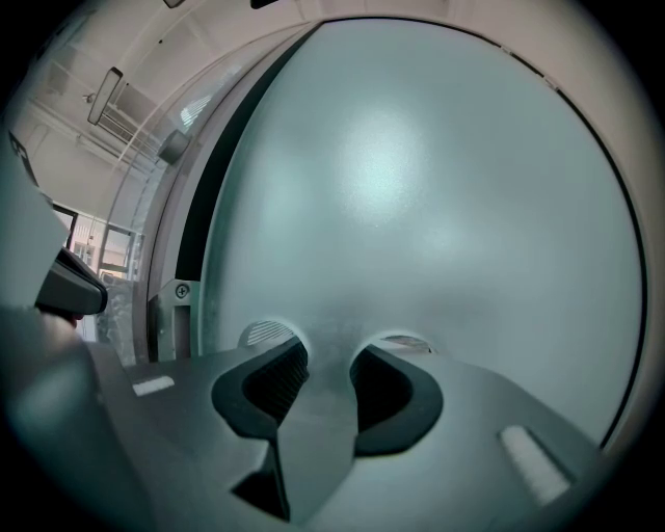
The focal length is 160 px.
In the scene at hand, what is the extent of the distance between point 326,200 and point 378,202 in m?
0.039

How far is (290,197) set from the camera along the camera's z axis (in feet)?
0.384

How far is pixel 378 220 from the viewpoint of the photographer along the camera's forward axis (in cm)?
10.9

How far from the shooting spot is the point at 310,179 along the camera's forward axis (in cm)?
11.7

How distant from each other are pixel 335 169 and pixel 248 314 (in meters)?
0.135

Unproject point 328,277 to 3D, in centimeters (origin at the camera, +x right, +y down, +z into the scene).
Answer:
(-0.2, 1.3, 10.9)

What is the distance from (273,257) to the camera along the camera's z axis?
11.5 cm

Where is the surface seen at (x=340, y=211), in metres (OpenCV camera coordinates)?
(0.007, -0.036, 0.113)

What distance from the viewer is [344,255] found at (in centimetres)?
11.0

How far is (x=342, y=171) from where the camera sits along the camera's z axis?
115 millimetres

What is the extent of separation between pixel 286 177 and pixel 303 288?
0.091 m

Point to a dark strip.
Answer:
(201, 215)

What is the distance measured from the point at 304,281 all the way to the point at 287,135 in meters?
0.135

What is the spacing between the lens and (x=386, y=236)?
0.108 m

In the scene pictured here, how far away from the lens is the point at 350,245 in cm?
11.0
